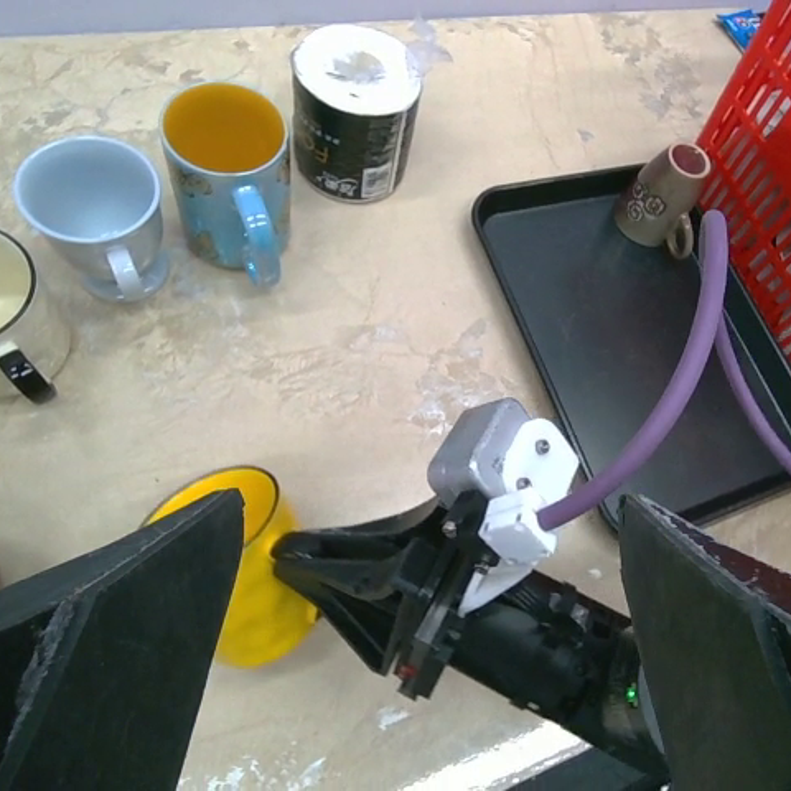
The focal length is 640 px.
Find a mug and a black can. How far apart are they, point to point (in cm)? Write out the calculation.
Mug: pixel (267, 610), depth ≈ 34.6 cm
Black can: pixel (355, 93), depth ≈ 48.3 cm
Difference across the image ≈ 34.7 cm
Depth difference = 48.3 - 34.6 = 13.7 cm
Total distance = sqrt(difference across the image^2 + depth difference^2) = sqrt(34.7^2 + 13.7^2) = 37.3 cm
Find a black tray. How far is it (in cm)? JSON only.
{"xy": [618, 365], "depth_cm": 57.2}
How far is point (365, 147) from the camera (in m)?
0.51
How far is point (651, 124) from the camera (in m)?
0.71
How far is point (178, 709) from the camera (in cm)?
11.3
